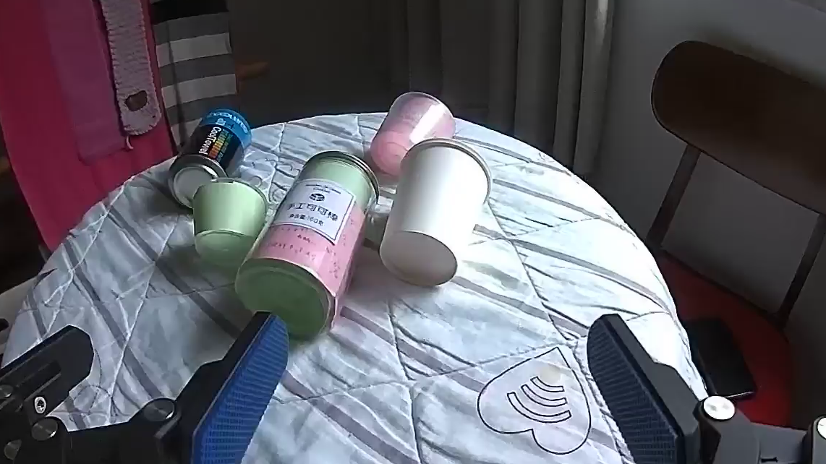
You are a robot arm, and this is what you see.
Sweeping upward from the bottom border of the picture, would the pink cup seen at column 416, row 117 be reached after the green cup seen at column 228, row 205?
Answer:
Yes
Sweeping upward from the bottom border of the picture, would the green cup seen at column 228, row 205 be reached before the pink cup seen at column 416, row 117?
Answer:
Yes
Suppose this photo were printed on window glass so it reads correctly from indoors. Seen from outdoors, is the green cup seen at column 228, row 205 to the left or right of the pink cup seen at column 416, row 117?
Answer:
Right
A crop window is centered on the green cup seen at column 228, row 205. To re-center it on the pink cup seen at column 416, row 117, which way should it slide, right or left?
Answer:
Right
